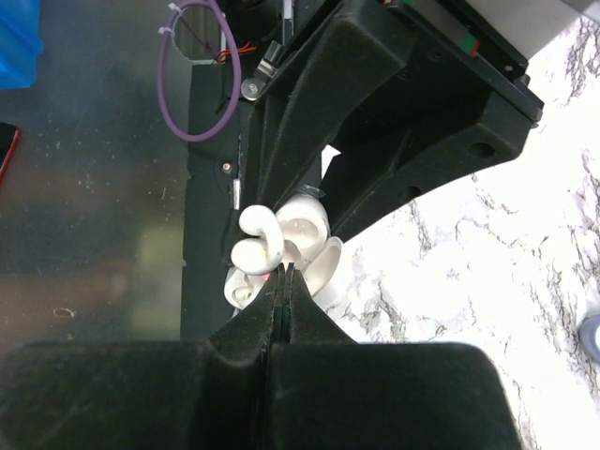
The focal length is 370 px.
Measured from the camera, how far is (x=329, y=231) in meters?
0.151

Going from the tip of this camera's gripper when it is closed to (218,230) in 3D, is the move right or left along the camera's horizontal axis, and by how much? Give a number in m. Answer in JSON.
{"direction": "left", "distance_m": 0.088}

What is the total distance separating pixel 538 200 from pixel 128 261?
0.463 meters

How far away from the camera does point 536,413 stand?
0.367 m

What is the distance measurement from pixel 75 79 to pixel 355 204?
1.548ft

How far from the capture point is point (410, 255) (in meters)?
0.401

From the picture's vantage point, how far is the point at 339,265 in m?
0.140

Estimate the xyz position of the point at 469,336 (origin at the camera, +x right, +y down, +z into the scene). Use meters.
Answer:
(0.175, 0.114, 0.383)

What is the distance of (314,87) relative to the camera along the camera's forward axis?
11.0 cm

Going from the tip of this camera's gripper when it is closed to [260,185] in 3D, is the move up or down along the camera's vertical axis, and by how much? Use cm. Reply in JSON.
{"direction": "up", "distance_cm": 3.6}

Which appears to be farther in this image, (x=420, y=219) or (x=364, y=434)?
(x=420, y=219)

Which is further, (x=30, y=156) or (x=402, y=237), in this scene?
(x=30, y=156)

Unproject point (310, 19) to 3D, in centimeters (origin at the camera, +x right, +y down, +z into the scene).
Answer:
(0.3, -7.8, 13.8)

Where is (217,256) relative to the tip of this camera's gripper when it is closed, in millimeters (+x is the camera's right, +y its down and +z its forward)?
(-88, 13, 261)

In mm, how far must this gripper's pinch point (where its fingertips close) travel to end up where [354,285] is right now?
261

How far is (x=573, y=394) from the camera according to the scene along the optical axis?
0.368 metres

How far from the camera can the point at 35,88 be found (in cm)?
45.9

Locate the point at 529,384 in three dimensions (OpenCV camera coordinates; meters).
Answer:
(0.232, 0.161, 0.372)

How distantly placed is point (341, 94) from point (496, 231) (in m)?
0.355

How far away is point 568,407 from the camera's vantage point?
14.42 inches

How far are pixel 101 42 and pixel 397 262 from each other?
45.6 cm

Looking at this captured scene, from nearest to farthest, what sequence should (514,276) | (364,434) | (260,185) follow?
(364,434) < (260,185) < (514,276)

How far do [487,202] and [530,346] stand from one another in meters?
0.157

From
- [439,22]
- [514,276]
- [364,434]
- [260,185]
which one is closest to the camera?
[364,434]

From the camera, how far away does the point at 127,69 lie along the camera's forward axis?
456 mm

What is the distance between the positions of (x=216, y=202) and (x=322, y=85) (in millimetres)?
328

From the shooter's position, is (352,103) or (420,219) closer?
(352,103)
